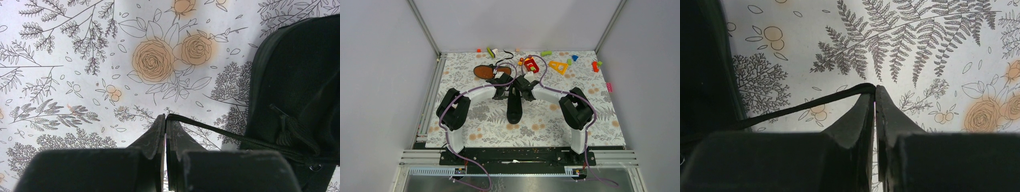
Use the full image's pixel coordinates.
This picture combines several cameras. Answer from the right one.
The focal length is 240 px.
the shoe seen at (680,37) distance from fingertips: 10.2 cm
